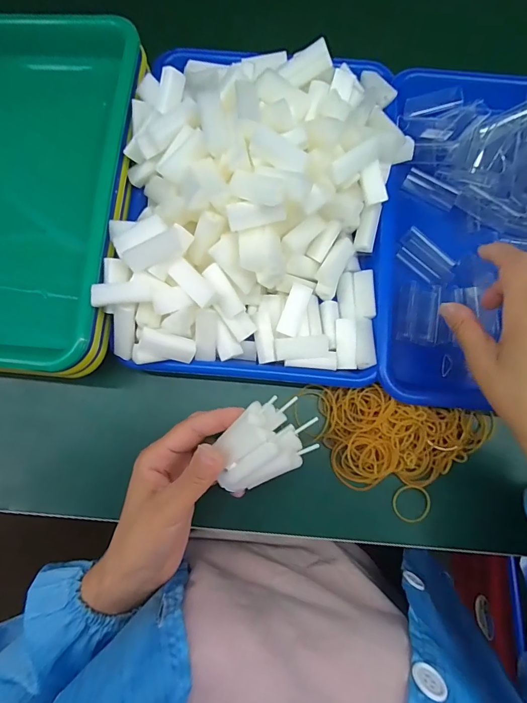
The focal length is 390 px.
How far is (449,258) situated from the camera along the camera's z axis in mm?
368

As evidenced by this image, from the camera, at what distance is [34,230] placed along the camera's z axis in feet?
1.558

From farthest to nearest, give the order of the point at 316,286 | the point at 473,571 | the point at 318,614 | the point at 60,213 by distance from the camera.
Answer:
the point at 473,571 → the point at 60,213 → the point at 316,286 → the point at 318,614

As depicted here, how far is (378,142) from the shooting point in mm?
319

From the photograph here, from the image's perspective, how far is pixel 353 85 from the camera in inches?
12.55

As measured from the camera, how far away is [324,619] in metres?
0.266

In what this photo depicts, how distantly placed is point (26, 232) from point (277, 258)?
34.8 cm

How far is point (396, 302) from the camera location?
0.371 m

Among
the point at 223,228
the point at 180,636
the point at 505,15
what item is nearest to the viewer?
the point at 180,636

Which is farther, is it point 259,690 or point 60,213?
point 60,213

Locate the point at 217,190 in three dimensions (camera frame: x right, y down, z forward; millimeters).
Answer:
(-35, -123, 295)

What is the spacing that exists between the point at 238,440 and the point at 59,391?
0.665ft

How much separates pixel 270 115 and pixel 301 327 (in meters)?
0.167

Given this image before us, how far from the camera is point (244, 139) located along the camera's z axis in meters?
0.294

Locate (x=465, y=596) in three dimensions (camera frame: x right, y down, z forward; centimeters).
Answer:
(32.4, 39.2, 61.7)

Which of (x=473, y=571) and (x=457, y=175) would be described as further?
(x=473, y=571)

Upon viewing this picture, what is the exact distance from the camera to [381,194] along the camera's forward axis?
0.335m

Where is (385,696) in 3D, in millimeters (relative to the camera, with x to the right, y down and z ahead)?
(68, 192, 215)

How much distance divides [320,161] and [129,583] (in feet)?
1.114

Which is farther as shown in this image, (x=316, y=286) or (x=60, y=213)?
(x=60, y=213)

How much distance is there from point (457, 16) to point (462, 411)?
1.213m

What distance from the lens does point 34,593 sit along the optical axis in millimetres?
281

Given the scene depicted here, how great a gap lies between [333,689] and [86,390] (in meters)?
0.292
